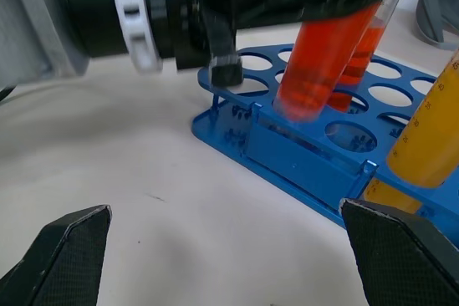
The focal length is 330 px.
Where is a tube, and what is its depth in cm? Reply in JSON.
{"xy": [315, 58], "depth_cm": 16.4}
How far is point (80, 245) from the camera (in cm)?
7.8
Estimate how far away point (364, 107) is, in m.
0.209
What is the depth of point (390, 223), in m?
0.077
